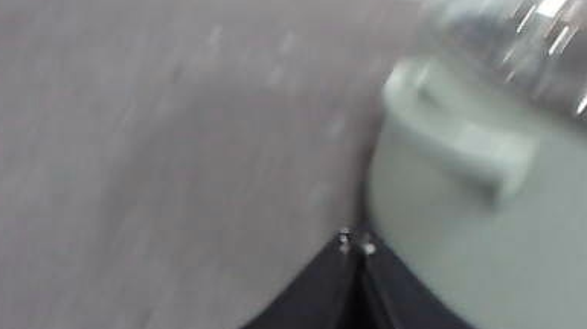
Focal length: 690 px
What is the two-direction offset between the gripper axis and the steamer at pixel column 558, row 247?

right 7.8 cm, then down 7.2 cm

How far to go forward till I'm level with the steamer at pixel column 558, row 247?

11.7 cm

